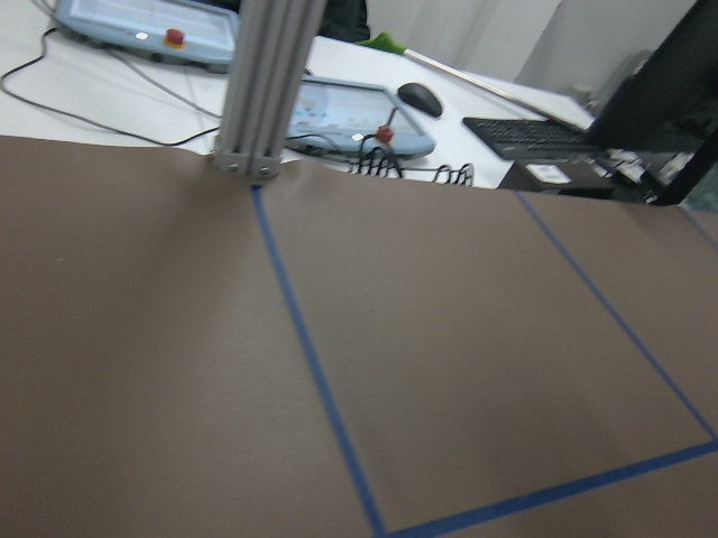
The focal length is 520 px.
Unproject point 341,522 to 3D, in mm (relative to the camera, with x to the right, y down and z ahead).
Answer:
(-11, 159, 328)

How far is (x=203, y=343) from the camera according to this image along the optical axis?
38.3 centimetres

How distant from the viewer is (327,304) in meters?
0.457

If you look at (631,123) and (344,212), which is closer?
(344,212)

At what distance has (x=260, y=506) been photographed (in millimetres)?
317

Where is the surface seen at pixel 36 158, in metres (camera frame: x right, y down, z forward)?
(-0.281, -0.098, 0.452)

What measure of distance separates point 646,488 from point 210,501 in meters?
0.363

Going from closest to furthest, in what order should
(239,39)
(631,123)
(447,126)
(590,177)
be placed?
(239,39)
(631,123)
(590,177)
(447,126)

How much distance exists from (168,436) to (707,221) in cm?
100.4

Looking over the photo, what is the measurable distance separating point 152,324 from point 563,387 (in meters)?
0.370

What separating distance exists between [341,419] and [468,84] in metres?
1.173

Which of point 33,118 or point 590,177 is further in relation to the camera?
point 590,177

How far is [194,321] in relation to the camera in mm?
394

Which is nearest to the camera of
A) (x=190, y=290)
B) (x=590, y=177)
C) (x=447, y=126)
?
(x=190, y=290)

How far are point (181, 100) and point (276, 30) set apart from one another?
0.415m

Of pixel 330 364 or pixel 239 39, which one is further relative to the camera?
pixel 239 39

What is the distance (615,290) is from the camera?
655 mm

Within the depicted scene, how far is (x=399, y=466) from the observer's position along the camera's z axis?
37.1cm

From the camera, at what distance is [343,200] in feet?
1.893

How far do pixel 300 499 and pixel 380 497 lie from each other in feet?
0.185

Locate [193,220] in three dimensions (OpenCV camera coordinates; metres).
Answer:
(-0.149, -0.046, 0.468)

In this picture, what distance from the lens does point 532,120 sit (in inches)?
50.23

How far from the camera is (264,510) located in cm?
31.6
